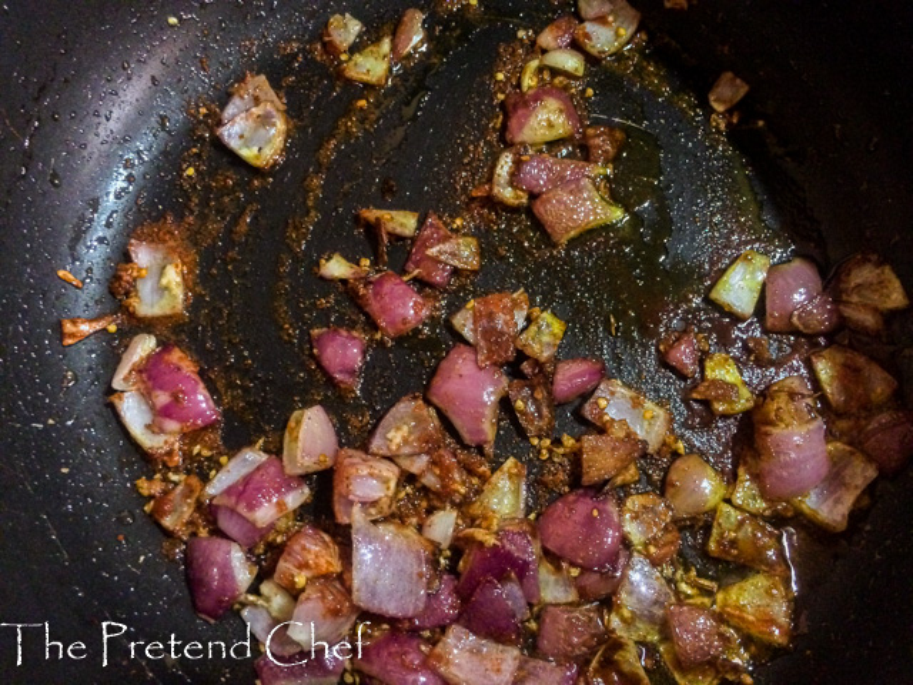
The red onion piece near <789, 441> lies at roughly 235 millimetres from the camera.
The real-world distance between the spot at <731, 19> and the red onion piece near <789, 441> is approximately 102 millimetres.
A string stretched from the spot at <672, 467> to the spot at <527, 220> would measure 67 millimetres.
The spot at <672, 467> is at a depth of 244 millimetres.
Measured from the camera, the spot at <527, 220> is 250 millimetres away.
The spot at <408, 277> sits 246 millimetres from the camera.
